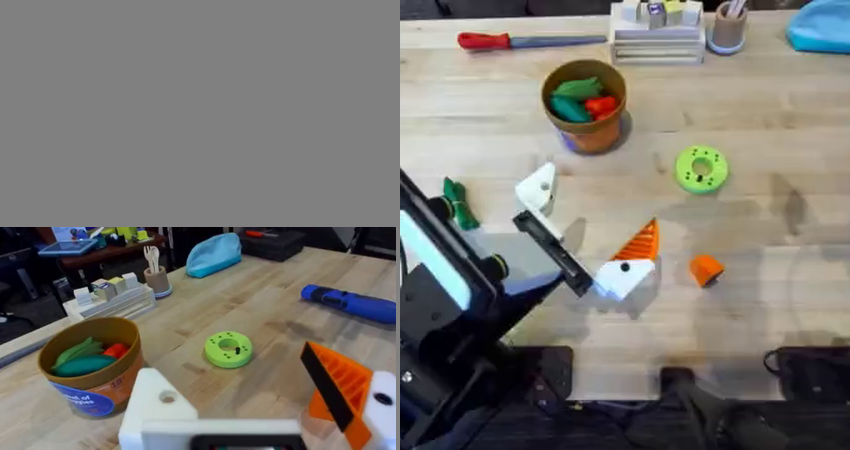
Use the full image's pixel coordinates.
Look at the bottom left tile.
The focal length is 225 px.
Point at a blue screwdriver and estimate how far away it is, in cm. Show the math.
Location: (349, 303)
Edge pixels: (347, 313), (351, 291)
Apparent size = sqrt((351 - 347)^2 + (313 - 291)^2) = 22 px
Actual size ≈ 4.6 cm
Depth = focal length * actual size / apparent size = 225 * 4.6 / 22 = 47.0 cm
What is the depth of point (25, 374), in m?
0.43
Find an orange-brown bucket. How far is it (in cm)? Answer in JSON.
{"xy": [93, 370], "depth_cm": 28.8}
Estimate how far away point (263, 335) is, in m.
0.47
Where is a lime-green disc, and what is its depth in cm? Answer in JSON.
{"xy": [229, 348], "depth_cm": 43.5}
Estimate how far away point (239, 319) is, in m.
0.52
